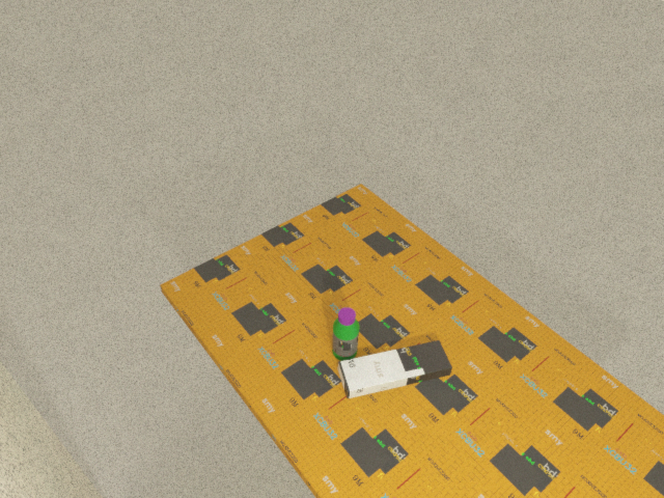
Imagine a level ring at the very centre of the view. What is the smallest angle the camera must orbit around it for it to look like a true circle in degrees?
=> 45
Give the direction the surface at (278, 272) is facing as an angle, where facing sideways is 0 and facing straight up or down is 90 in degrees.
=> 90
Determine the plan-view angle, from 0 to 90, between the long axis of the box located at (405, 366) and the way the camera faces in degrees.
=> 74
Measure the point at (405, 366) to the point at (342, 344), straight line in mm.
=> 118
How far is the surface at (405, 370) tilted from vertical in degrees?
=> 90
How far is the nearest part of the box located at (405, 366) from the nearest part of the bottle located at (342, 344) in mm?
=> 13
